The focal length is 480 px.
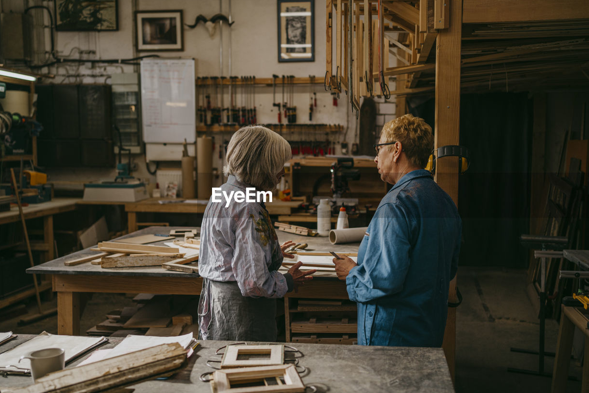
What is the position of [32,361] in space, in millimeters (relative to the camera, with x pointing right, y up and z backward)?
(-708, -446, -1282)

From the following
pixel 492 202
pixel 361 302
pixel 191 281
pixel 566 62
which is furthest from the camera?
pixel 492 202

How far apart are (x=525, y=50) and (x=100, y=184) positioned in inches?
174

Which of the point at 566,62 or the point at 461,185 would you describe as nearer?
the point at 566,62

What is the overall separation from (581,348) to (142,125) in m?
5.07

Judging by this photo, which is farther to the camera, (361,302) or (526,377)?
(526,377)

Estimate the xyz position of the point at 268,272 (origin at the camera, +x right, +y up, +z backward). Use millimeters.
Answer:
(-103, -300, -1892)

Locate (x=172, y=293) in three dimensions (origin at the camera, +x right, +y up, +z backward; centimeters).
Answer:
(-66, -53, -258)

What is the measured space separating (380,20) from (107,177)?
4.79 metres

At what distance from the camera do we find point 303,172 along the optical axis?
5.46 metres

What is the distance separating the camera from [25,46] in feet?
19.4

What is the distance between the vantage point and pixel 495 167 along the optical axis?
563 centimetres

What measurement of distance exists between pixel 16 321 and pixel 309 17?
4506mm

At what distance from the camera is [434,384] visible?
4.57ft

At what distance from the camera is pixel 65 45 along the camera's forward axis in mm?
6053

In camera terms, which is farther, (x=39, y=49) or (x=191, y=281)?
(x=39, y=49)

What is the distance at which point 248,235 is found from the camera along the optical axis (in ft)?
6.04

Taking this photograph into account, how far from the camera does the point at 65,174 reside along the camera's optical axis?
616cm

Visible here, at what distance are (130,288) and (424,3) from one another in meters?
2.06

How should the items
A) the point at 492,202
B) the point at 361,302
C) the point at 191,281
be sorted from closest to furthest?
the point at 361,302
the point at 191,281
the point at 492,202

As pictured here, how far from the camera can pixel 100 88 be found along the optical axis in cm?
576

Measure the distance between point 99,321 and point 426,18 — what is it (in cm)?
371

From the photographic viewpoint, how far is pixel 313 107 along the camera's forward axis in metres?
5.87
